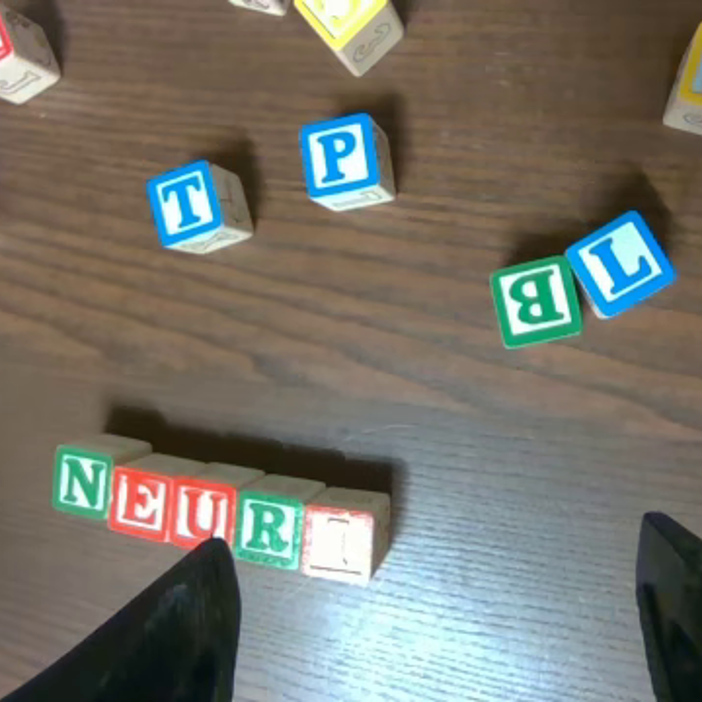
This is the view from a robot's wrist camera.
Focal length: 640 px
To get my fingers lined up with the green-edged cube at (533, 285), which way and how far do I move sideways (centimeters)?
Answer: right: 4.3 centimeters
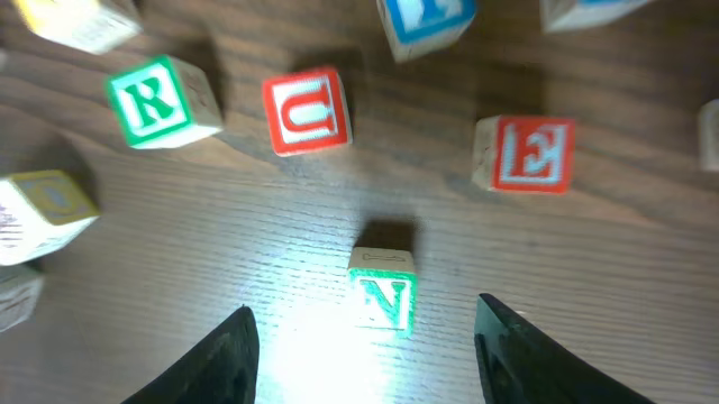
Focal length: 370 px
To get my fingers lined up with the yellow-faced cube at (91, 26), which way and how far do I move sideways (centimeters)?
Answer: left: 11.2 centimeters
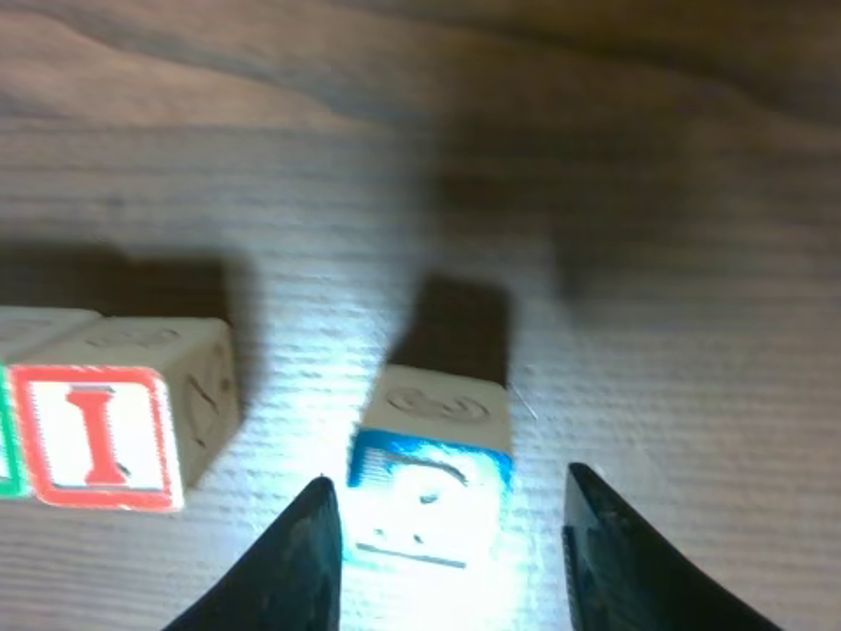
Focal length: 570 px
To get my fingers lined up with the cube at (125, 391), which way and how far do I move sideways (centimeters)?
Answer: left: 5.6 centimeters
